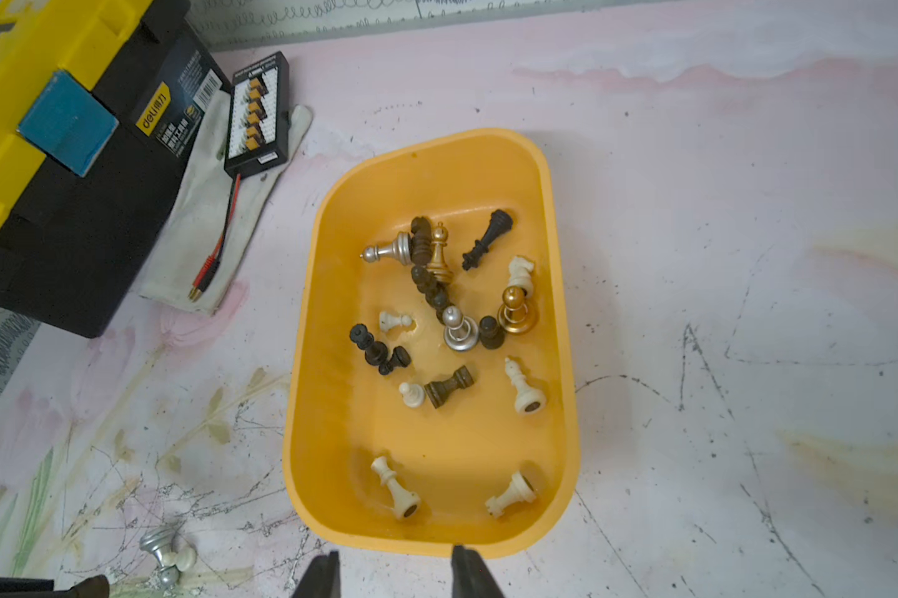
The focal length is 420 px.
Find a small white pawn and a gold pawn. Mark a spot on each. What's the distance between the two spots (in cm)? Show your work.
Small white pawn: at (404, 498), depth ≈ 26.3 cm
Gold pawn: at (438, 267), depth ≈ 30.5 cm
Difference in the image plane ≈ 14.3 cm
Depth difference = 30.5 − 26.3 = 4.2 cm
Total distance = √(difference in the image plane² + depth difference²) = √(14.3² + 4.2²) = 14.9 cm
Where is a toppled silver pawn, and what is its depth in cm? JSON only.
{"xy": [396, 248], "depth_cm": 32.6}
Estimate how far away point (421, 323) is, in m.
0.320
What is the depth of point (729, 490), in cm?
21.9
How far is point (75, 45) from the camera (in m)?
0.368
